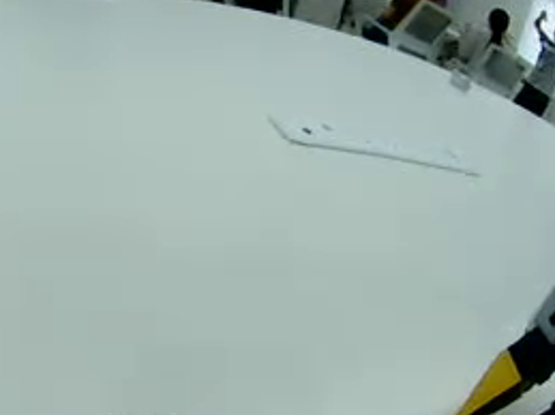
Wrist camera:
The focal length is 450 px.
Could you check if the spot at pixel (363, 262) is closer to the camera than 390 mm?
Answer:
yes
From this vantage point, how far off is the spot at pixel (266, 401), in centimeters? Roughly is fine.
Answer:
About 20 cm.
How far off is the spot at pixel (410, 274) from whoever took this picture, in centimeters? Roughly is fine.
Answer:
32 cm or so.
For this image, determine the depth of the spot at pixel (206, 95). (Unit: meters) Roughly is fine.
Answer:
About 0.45 m.
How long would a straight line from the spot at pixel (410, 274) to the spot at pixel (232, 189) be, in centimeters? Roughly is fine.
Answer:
Roughly 14 cm in a straight line.
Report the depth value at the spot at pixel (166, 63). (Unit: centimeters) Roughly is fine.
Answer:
It's 50 cm away.
